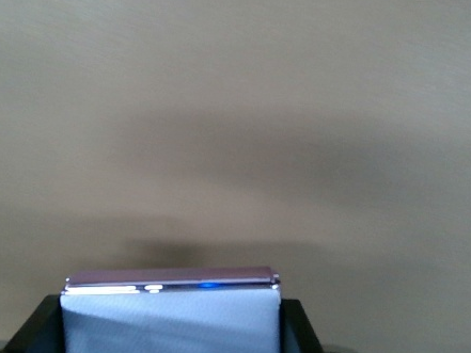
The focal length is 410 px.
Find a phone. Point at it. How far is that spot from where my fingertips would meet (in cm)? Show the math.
Where the fingertips would meet: pixel (177, 312), depth ≈ 16.4 cm
Phone: pixel (167, 342), depth ≈ 13.8 cm
Forward = object depth - fingertip depth = 13.8 - 16.4 = -2.6 cm
Right of the fingertips ≈ -0.2 cm
Down from the fingertips ≈ 0.1 cm
Total distance = √(forward² + right² + down²) = √((-2.6)² + (-0.2)² + 0.1²) = 2.6 cm
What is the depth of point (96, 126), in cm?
19.4
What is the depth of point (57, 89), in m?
0.190
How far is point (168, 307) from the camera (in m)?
0.136
